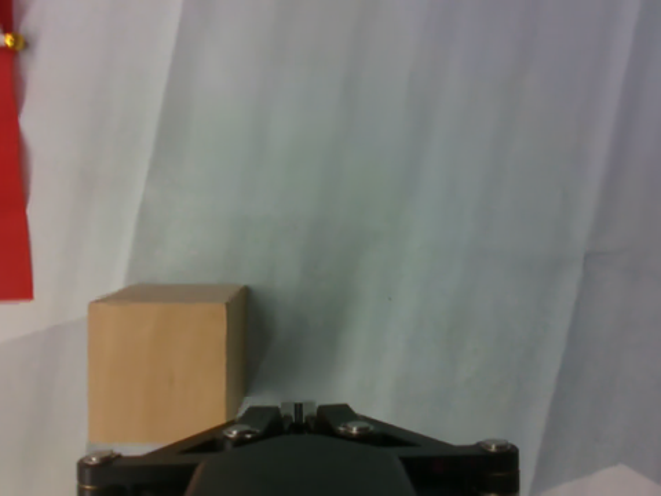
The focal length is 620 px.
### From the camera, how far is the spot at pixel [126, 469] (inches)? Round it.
4 in.

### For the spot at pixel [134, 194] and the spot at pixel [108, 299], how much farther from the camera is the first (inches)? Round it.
2 in.

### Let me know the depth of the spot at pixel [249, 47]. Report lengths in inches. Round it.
12 in.

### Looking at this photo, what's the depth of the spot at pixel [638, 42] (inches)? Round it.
12 in.

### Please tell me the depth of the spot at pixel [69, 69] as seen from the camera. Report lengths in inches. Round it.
12 in.

